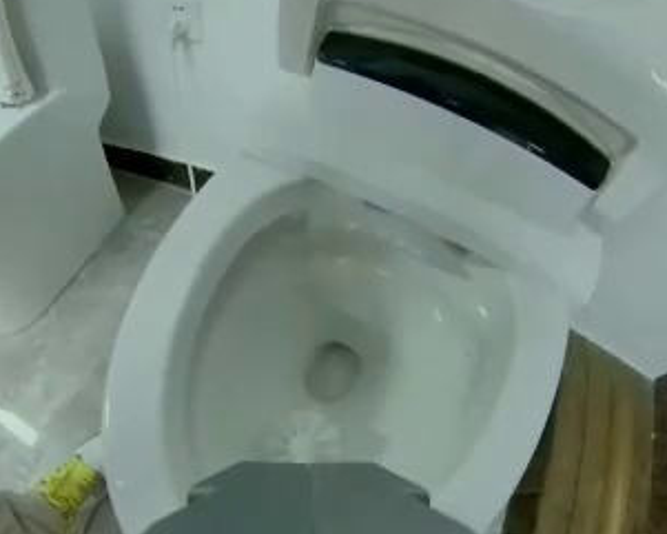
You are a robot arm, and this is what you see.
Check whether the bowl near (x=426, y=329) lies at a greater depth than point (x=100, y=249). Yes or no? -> no
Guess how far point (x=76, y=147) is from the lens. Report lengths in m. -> 0.60 m
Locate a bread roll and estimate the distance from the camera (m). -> not in the image
